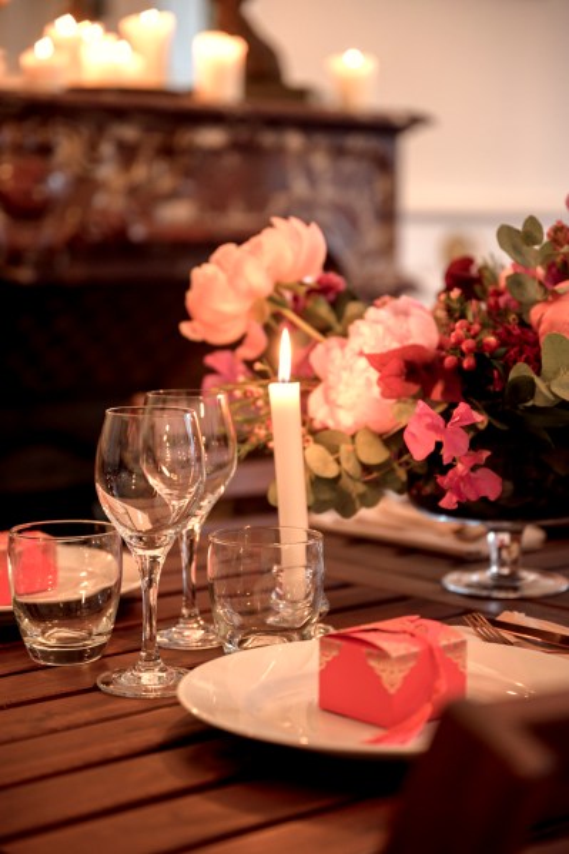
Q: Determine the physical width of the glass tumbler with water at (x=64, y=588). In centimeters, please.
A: Roughly 7.2 centimeters
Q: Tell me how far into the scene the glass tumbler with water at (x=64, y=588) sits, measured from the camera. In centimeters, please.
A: Roughly 147.2 centimeters
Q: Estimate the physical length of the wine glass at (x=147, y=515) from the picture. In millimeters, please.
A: Roughly 185 millimeters
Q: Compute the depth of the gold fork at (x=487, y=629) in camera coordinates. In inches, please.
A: Roughly 57.6 inches
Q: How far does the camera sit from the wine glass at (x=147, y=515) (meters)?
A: Roughly 1.397 meters
